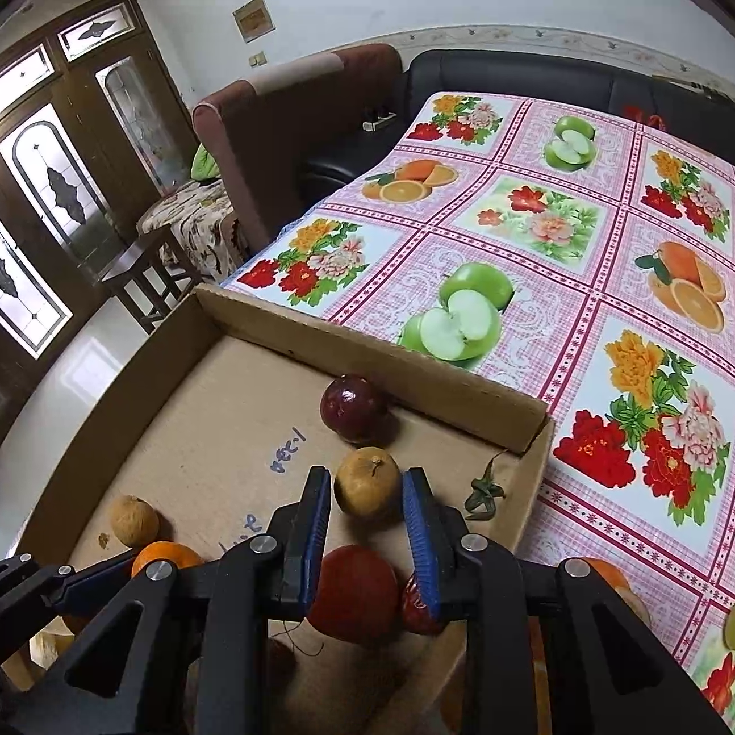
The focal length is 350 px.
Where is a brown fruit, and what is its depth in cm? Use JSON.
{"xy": [368, 481], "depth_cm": 11.5}
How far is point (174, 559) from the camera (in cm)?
11.5
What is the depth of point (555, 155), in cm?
23.0
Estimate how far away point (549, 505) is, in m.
0.12
